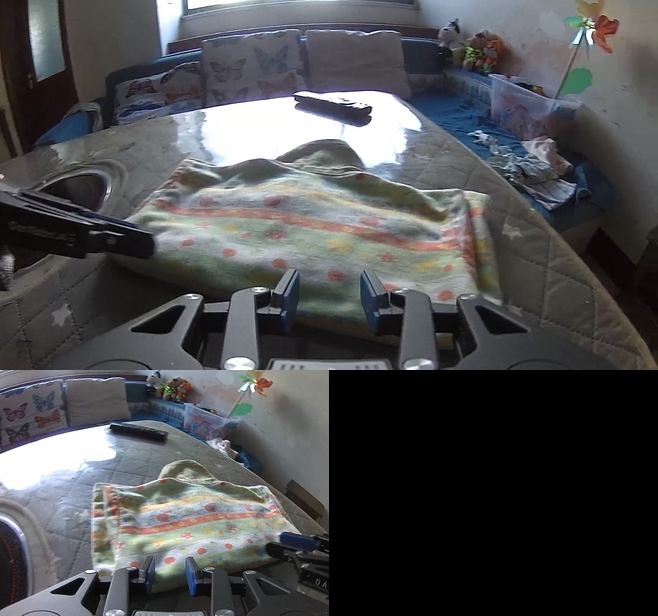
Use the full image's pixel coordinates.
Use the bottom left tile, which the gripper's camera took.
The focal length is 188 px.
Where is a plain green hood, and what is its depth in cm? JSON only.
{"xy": [186, 471], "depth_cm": 32.0}
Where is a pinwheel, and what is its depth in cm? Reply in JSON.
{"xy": [254, 386], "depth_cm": 104.6}
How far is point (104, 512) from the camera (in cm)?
22.0
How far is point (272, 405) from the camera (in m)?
1.136
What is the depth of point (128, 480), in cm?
30.6
